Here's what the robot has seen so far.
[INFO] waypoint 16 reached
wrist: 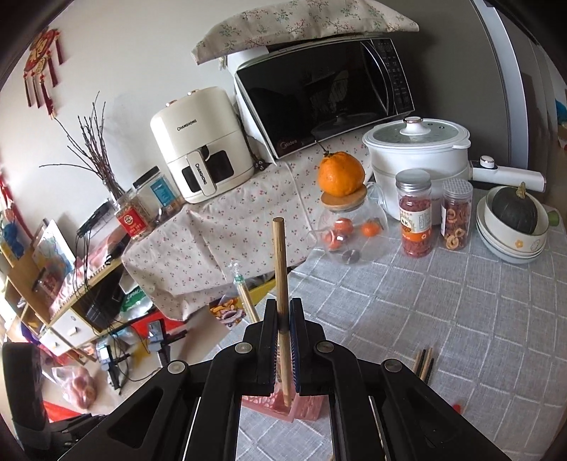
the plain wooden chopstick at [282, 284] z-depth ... 121 millimetres
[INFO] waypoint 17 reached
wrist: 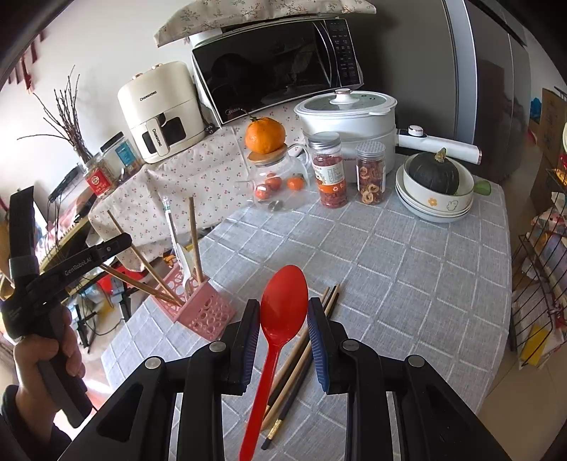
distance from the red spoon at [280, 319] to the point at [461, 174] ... 424 millimetres
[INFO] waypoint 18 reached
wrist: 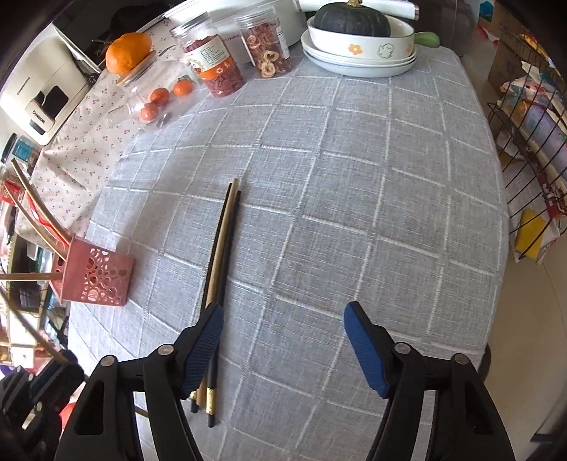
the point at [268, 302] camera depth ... 181 millimetres
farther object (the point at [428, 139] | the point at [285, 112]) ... The point at [285, 112]
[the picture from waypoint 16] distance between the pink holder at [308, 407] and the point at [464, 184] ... 396 millimetres
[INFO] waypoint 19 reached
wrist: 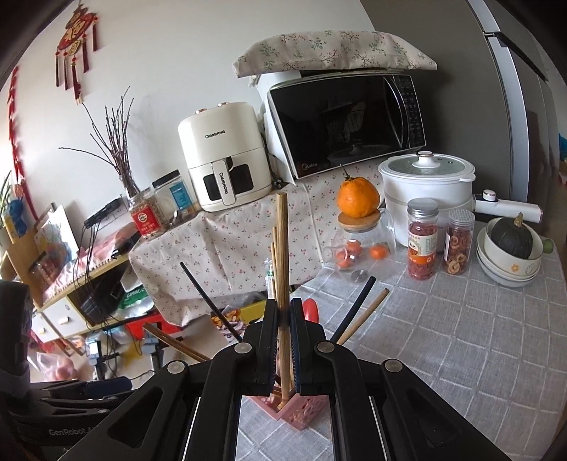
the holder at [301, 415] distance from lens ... 198 millimetres
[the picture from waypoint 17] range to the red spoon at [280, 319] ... 120 millimetres
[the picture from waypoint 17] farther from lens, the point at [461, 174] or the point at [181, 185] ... The point at [181, 185]
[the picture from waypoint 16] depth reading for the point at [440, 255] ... 320 millimetres
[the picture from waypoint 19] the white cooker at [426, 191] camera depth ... 332 millimetres
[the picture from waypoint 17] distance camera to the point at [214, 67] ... 379 millimetres
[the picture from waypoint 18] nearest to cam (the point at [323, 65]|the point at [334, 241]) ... The point at [334, 241]
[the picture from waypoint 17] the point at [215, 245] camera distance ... 456 millimetres
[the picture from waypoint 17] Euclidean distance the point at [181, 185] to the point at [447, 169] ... 693 millimetres
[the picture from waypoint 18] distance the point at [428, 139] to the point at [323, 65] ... 172 millimetres
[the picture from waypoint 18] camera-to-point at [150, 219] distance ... 242 millimetres
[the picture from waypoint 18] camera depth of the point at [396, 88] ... 200 millimetres
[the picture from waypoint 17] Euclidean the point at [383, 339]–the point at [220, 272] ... 302 millimetres
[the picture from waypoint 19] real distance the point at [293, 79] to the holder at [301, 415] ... 626 millimetres
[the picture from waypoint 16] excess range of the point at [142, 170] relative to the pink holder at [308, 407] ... 484 millimetres
